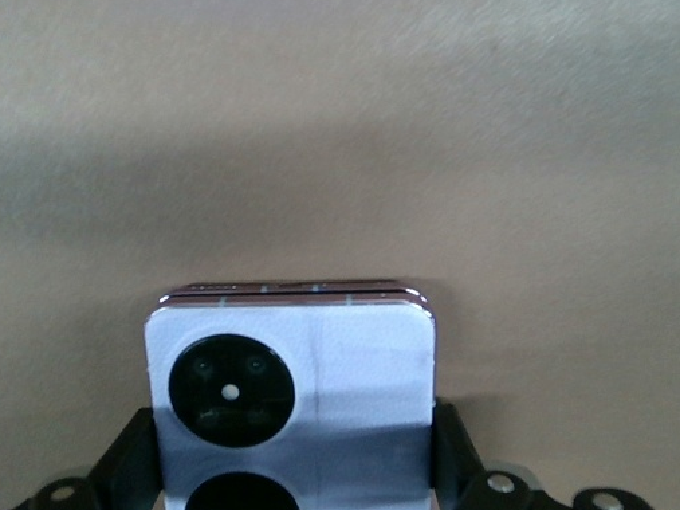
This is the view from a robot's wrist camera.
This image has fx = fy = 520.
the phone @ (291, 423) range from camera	13.3 cm
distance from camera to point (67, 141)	12.9 cm
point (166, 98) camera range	12.7 cm
